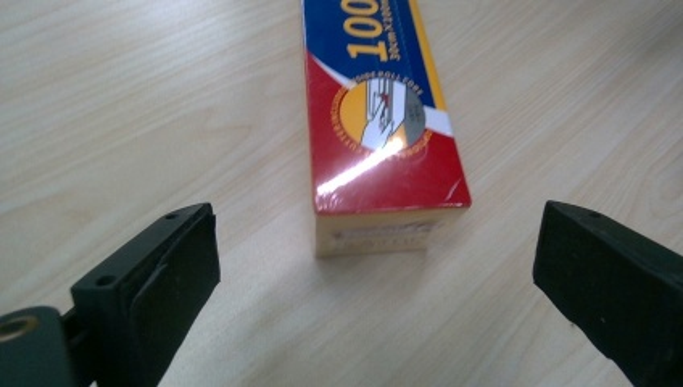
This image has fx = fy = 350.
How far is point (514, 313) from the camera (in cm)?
15.2
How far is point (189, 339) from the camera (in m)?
0.14
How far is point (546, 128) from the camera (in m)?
0.20
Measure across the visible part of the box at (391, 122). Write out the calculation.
Real span ≈ 5.0 cm
Edge pixels: (310, 128), (448, 119)
Span in pixels = √((448 − 310)² + (128 − 119)²) = 138 px
